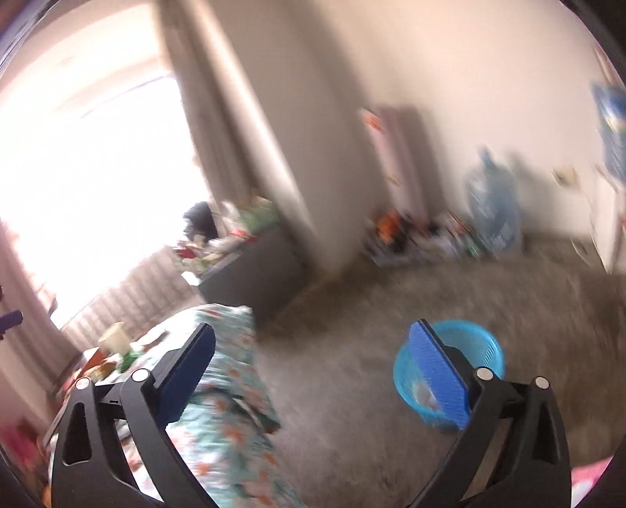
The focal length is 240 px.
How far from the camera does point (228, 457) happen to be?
0.628ft

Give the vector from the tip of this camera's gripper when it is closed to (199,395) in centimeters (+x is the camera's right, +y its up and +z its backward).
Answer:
(-16.3, -16.7, -15.6)

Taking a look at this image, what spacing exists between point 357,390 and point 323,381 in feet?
0.466

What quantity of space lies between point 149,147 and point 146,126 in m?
0.268

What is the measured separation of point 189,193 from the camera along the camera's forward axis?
2196 mm

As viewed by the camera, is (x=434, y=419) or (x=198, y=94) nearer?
(x=434, y=419)

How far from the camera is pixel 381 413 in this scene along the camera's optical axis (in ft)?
1.964

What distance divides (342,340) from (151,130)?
8.822 ft

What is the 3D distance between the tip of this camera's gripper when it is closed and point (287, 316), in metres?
1.185

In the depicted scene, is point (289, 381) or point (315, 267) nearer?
point (289, 381)

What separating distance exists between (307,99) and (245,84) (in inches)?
15.36

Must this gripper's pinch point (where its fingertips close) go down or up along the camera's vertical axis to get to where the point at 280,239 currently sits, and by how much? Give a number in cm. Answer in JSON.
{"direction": "up", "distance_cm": 13.7}

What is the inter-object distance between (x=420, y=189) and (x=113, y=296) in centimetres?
282.1

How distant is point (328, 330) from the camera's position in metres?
1.046

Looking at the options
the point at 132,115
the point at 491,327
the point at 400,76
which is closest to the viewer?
the point at 491,327

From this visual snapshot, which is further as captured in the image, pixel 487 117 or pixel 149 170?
pixel 149 170

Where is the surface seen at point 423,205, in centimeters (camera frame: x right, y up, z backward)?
(65.5, 30.2, -125.5)

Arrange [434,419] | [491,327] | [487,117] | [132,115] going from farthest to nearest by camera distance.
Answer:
1. [132,115]
2. [487,117]
3. [491,327]
4. [434,419]

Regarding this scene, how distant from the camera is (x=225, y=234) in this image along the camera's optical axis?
1461mm

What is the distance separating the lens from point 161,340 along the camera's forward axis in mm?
456

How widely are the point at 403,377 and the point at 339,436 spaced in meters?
0.314

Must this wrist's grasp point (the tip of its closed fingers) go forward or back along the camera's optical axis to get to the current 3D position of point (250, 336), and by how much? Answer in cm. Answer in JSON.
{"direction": "forward", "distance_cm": 52.0}

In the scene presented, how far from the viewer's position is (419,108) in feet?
3.366

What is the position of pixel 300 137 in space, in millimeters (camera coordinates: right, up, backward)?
(-53, 660, -1204)

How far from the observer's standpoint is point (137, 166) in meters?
1.905

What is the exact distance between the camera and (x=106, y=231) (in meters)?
1.750

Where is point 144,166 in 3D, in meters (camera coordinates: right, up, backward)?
(-1.730, 0.954, -1.954)
